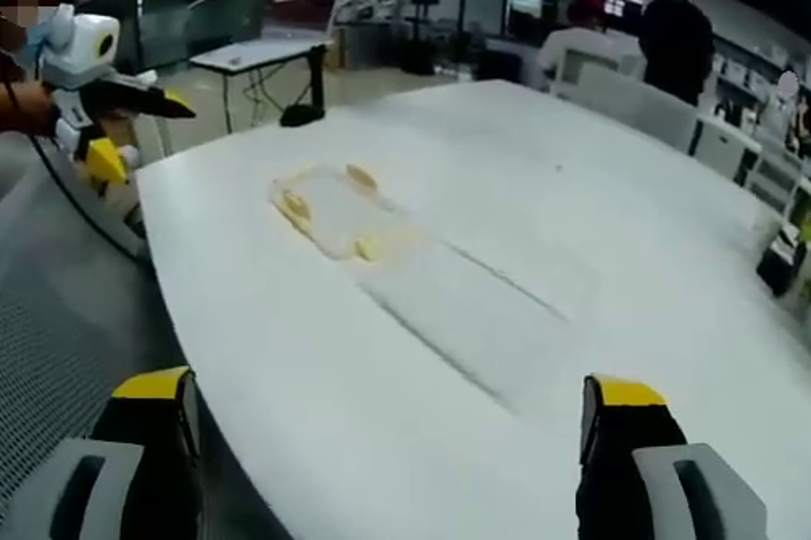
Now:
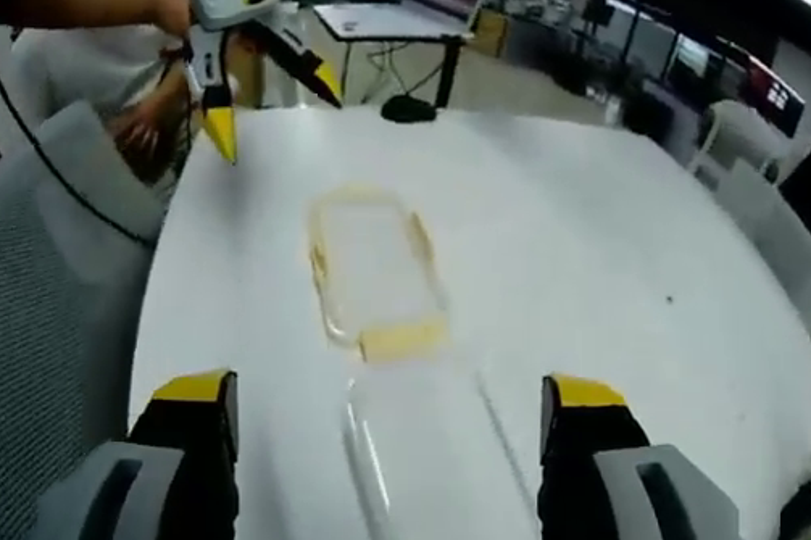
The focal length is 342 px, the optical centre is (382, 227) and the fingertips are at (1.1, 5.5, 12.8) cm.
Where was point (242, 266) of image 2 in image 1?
[233, 241]
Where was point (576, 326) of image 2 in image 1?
[504, 202]
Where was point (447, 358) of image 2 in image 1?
[422, 242]
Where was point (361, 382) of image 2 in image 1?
[373, 273]
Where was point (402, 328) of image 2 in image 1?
[380, 235]
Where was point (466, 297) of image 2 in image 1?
[413, 205]
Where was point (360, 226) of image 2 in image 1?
[311, 190]
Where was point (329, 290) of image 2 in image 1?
[313, 230]
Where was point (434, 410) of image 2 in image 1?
[436, 272]
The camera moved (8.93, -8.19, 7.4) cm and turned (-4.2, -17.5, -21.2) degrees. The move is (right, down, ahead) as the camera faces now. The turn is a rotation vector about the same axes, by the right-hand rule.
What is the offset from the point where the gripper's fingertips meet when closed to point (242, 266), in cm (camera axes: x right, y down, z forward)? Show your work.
Same point in image 1: (233, 241)
Lens distortion: small
With the camera's turn undone = (233, 241) rotated by (4.2, 17.5, 21.2) degrees = (352, 184)
Shift in x = 352 - 242 = 110 px
Pixels from centre = 352 - 382 = -30 px
Depth = (focal length · move right - pixels from centre · move ahead) / shift = (342 · 8.93 - (-30) · 7.4) / 110 = (3054.06 - (-222)) / 110 = 3276.06 / 110 = 29.8 cm
Right of the camera ≈ -13.0 cm
Down from the camera ≈ 3.6 cm
Offset = (right, down, depth) - fingertips = (-13.0, 3.6, 29.8) - (1.1, 5.5, 12.8) = (-14.1, -1.9, 17.0) cm
Between the fingers? no
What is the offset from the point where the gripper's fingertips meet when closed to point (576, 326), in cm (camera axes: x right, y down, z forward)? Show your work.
Same point in image 1: (504, 202)
Lens distortion: too large to triangulate
Depth by eye ≈ 28.5 cm
Right of the camera ≈ 18.9 cm
Down from the camera ≈ 9.6 cm
Offset = (right, down, depth) - fingertips = (18.9, 9.6, 28.5) - (1.1, 5.5, 12.8) = (17.8, 4.1, 15.7) cm
Between the fingers? no
